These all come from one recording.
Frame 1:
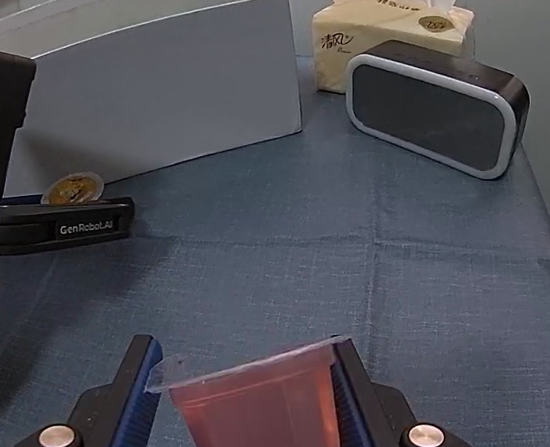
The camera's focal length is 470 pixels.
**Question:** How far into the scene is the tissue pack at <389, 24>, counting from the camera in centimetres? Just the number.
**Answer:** 35.4

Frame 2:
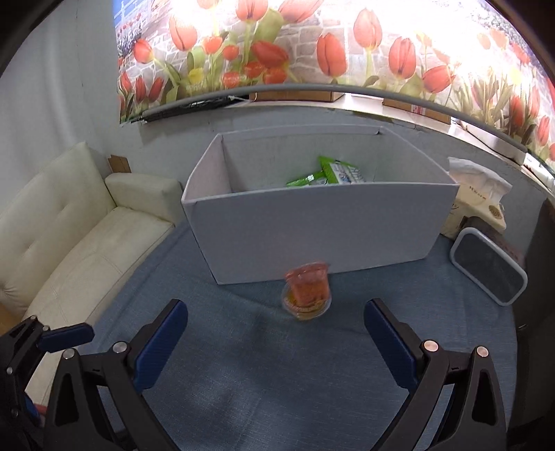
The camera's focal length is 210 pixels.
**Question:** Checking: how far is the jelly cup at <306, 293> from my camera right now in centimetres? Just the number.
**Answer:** 18.1

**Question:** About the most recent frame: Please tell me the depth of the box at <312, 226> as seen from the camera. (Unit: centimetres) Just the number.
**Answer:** 19.0

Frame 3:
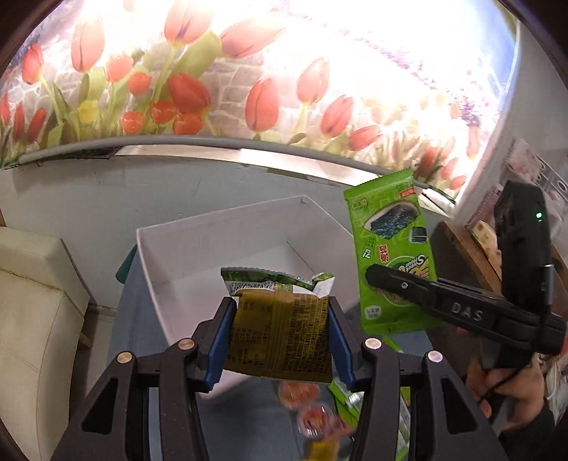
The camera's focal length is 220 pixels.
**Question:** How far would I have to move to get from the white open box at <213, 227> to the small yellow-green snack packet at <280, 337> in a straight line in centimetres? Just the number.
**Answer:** 23.2

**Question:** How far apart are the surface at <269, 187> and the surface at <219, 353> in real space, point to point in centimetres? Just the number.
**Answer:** 41.0

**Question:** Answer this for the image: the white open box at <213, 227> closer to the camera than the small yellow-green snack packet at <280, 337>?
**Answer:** No

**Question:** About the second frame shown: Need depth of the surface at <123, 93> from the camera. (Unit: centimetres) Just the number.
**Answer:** 47.6

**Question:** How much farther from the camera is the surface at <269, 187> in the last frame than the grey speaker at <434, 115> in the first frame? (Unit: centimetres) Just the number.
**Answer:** 13.8

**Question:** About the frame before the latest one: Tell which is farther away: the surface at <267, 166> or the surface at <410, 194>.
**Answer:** surface at <267, 166>

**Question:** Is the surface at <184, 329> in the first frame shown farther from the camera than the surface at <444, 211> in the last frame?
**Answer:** No

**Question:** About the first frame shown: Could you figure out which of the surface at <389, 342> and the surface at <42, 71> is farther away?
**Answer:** surface at <42, 71>

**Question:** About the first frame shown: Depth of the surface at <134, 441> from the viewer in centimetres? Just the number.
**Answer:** 8.7

